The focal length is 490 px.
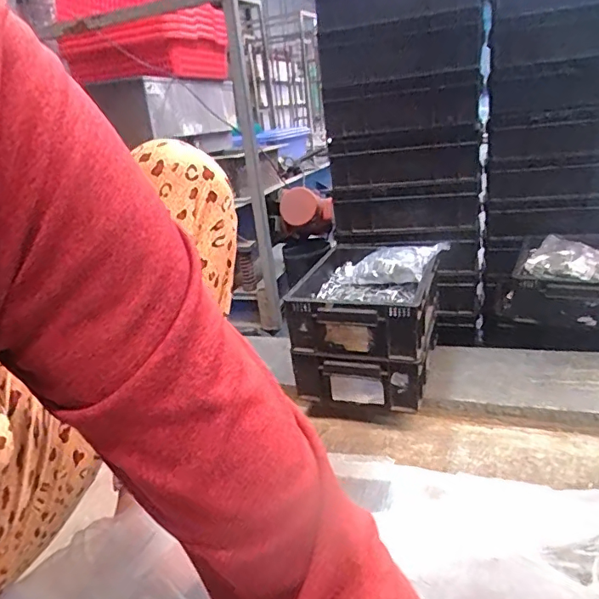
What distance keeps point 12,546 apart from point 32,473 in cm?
6.1

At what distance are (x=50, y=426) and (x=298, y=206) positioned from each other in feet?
4.40

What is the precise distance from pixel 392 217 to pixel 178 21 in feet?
3.23

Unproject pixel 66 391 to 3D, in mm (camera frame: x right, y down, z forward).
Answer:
(-83, 33, 175)

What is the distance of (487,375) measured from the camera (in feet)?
3.27

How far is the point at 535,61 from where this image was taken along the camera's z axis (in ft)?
3.79

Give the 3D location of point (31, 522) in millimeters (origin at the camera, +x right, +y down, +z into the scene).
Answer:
(-215, 179, 389)

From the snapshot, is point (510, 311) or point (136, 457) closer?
point (136, 457)

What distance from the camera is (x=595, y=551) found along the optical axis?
0.50 m

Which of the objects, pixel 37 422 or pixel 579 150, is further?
pixel 579 150

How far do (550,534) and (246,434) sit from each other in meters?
0.47

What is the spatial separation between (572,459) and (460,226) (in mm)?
528

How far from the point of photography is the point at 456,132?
3.667 feet

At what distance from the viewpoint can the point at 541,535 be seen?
51.5 centimetres

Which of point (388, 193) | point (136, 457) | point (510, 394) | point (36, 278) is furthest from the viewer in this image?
point (388, 193)

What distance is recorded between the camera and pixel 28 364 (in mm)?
176

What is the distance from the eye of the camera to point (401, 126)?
41.13 inches

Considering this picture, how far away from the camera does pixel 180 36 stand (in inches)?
62.37

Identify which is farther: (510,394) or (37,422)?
(510,394)

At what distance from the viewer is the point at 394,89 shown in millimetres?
1006

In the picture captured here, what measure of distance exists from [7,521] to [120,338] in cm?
29.6

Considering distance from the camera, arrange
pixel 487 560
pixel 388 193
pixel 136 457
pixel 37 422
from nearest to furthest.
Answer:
pixel 136 457 < pixel 37 422 < pixel 487 560 < pixel 388 193

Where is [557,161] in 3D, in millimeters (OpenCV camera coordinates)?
(705, -378, 1351)
